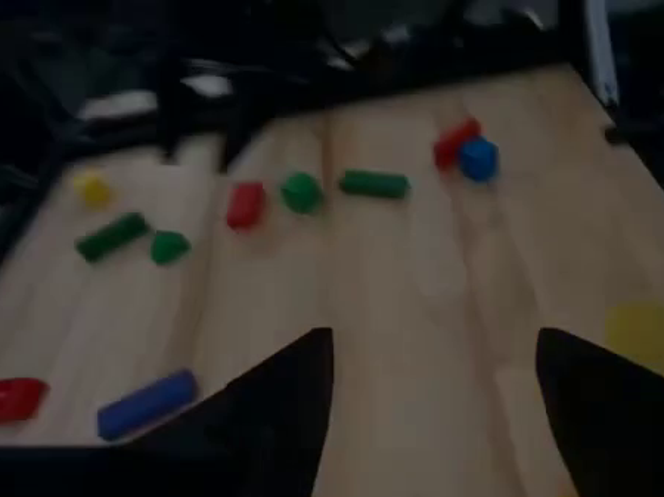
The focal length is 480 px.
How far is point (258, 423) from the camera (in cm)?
6.5
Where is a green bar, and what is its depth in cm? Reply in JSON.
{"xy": [129, 227], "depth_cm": 53.1}
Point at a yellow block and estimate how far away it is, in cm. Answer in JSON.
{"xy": [92, 189], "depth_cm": 59.4}
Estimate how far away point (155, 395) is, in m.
0.377
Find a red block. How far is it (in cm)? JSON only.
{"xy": [6, 400], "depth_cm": 39.7}
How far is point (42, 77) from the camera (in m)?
2.160
